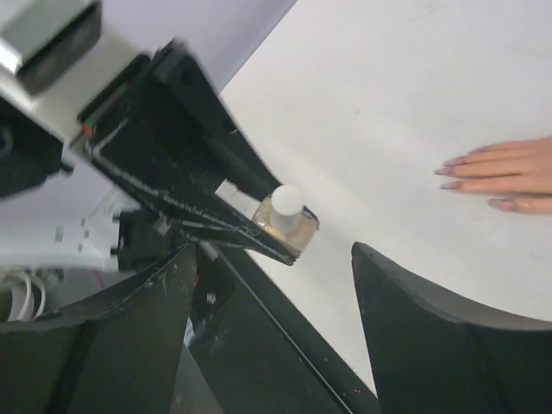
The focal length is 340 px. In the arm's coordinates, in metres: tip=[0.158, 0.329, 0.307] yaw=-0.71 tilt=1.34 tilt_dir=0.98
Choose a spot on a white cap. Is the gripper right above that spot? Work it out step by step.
White cap: at (286, 202)
Spot straight below the gripper: (393, 320)
Gap right in the picture ≈ 0.006 m (measured in the arm's xy plane; from this camera angle, the point appears left of the landing spot)
Gap up in the picture ≈ 0.024 m
Picture right, in the arm's axes = (cos(yaw), sin(yaw)) = (cos(-0.71), sin(-0.71)) = (0.758, -0.652)
Picture up, in the arm's axes = (-sin(yaw), cos(yaw)) = (0.652, 0.758)
Move = gap right × picture right + gap up × picture up = 0.006 × (0.758, -0.652) + 0.024 × (0.652, 0.758) = (0.020, 0.014) m
Goal = tip + move = (0.158, 0.329) + (0.020, 0.014) = (0.178, 0.343) m
Distance to move = √(0.020² + 0.014²) = 0.024 m
Lined up (within 0.02 m)? 0.024 ≥ 0.02, so no
